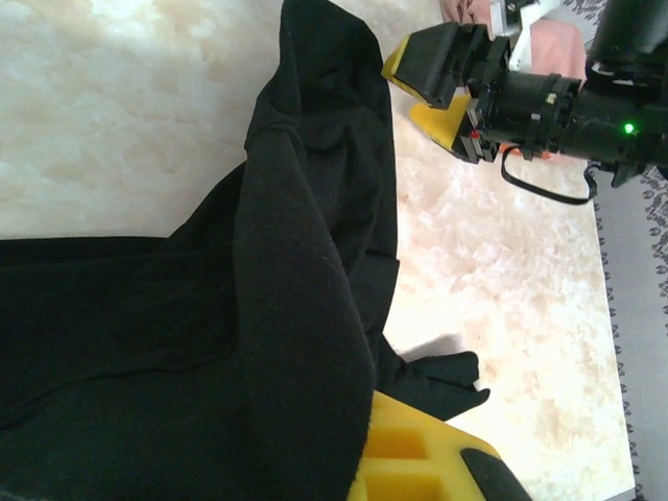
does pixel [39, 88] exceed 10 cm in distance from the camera yes
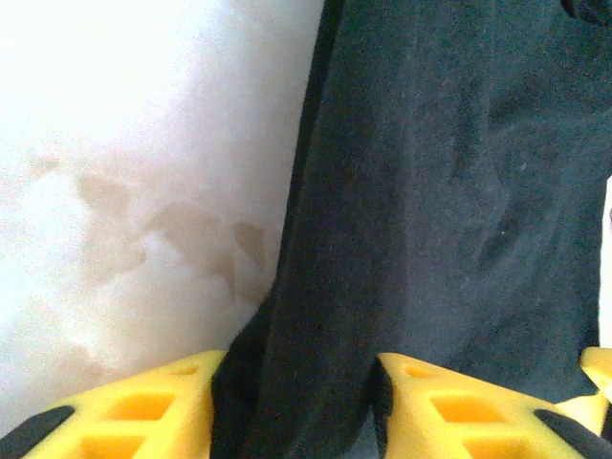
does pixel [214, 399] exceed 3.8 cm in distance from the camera yes
